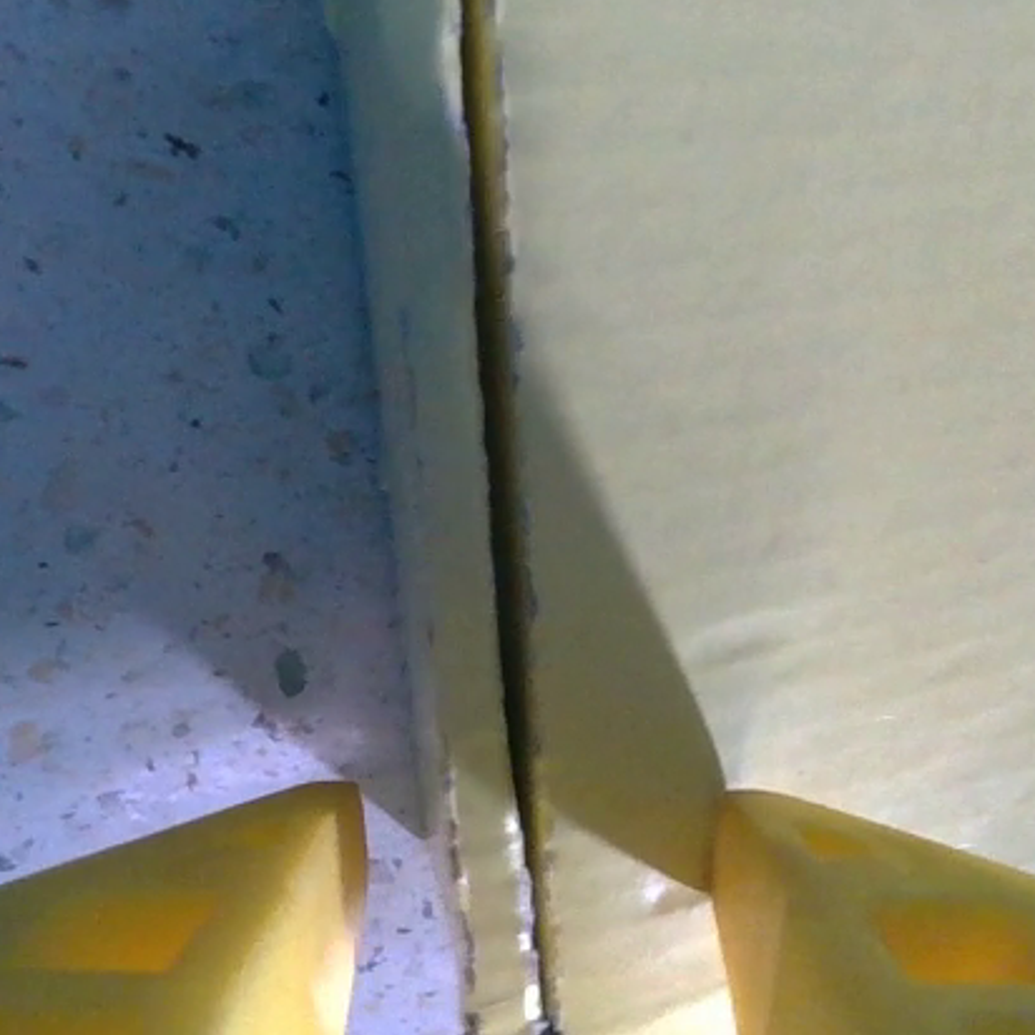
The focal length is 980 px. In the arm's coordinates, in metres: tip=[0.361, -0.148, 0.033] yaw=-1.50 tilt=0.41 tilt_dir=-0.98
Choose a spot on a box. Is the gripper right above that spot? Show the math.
Box: at (845, 249)
Spot straight below the gripper: (517, 803)
Gap right in the image ≈ 0.035 m
Gap up in the image ≈ 0.054 m
Image right, in the arm's axes = (cos(yaw), sin(yaw)) = (cos(-1.50), sin(-1.50)) = (0.071, -0.997)
Image up, in the arm's axes = (-sin(yaw), cos(yaw)) = (0.997, 0.071)
Move = gap right * image right + gap up * image up = 0.035 * (0.071, -0.997) + 0.054 * (0.997, 0.071) = (0.056, -0.031) m
New position = tip + move = (0.361, -0.148) + (0.056, -0.031) = (0.417, -0.179) m
Distance to move = sqrt(0.056^2 + (-0.031)^2) = 0.064 m
Lined up (within 0.02 m)? 0.064 >= 0.02, so no
